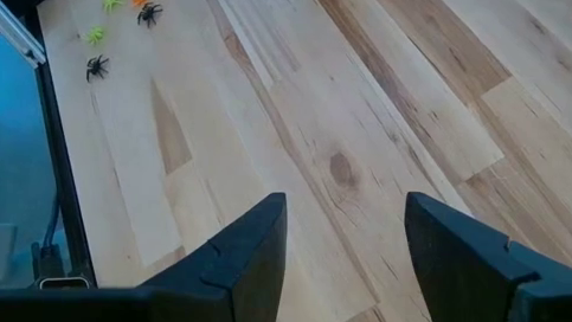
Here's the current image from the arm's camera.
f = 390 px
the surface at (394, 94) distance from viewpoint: 12 in
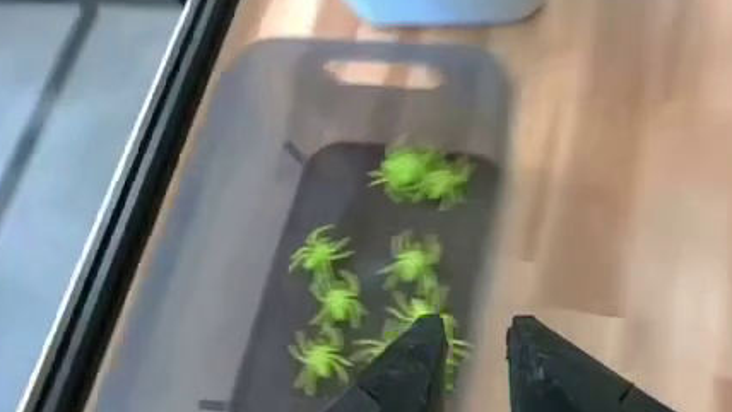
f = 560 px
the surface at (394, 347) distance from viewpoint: 3 in
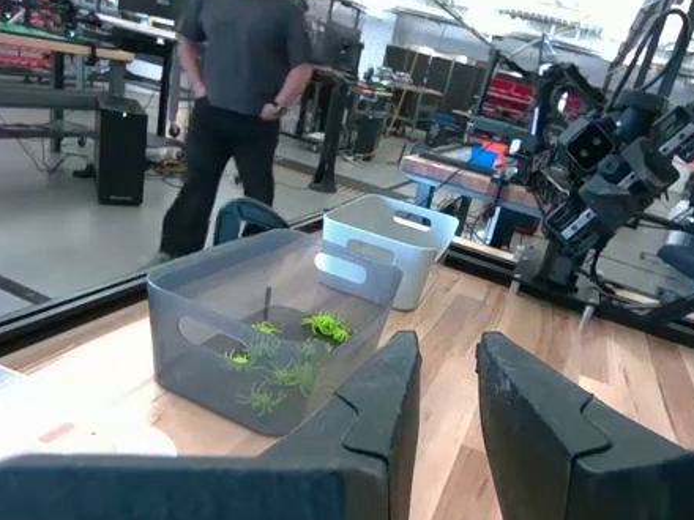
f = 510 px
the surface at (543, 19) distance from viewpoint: 146 in
